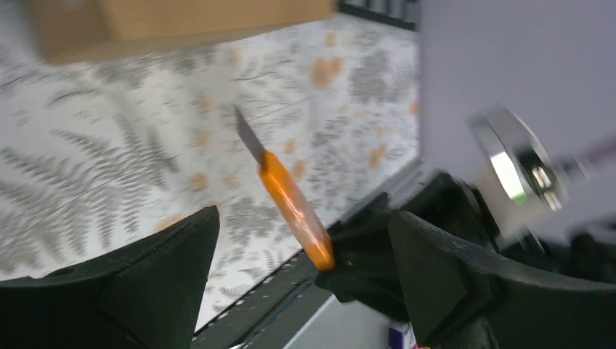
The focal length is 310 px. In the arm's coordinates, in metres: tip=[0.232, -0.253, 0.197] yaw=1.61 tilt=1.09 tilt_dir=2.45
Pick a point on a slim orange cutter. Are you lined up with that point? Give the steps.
Slim orange cutter: at (309, 230)
Where the gripper would land if lowered vertically: (133, 178)
Offset right in the picture ≈ 0.054 m
Offset up in the picture ≈ -0.028 m
Picture right, in the arm's axes = (cos(yaw), sin(yaw)) = (cos(1.61), sin(1.61)) = (-0.039, 0.999)
Picture up, in the arm's axes = (-sin(yaw), cos(yaw)) = (-0.999, -0.039)
Move = offset right × picture right + offset up × picture up = 0.054 × (-0.039, 0.999) + (-0.028) × (-0.999, -0.039) = (0.026, 0.055) m
Goal = tip + move = (0.232, -0.253) + (0.026, 0.055) = (0.258, -0.198) m
Length of the move = √(0.026² + 0.055²) = 0.061 m
Lined up (within 0.02 m)? 0.061 ≥ 0.02, so no
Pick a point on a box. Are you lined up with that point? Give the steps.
Box: at (170, 28)
Where the gripper would land if lowered vertically: (133, 178)
Offset right in the picture ≈ -0.026 m (measured parallel to the ground, though from here the point appears right of the landing spot)
Offset up in the picture ≈ 0.091 m
Picture right, in the arm's axes = (cos(yaw), sin(yaw)) = (cos(1.61), sin(1.61)) = (-0.039, 0.999)
Picture up, in the arm's axes = (-sin(yaw), cos(yaw)) = (-0.999, -0.039)
Move = offset right × picture right + offset up × picture up = -0.026 × (-0.039, 0.999) + 0.091 × (-0.999, -0.039) = (-0.090, -0.030) m
Goal = tip + move = (0.232, -0.253) + (-0.090, -0.030) = (0.142, -0.283) m
Length of the move = √((-0.090)² + (-0.030)²) = 0.095 m
Lined up (within 0.02 m)? 0.095 ≥ 0.02, so no
